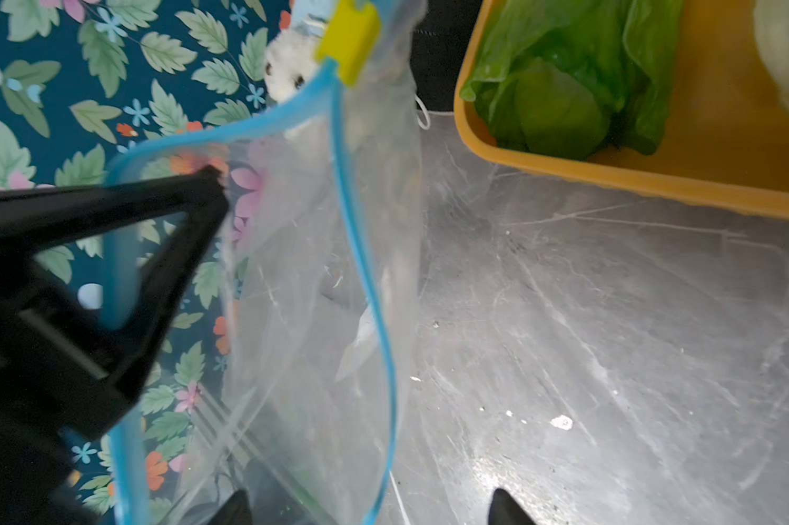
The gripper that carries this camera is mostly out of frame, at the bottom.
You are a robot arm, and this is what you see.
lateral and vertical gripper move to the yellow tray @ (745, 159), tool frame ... 21 centimeters to the right, 7 centimeters up.
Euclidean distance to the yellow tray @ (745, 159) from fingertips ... 26 centimeters.
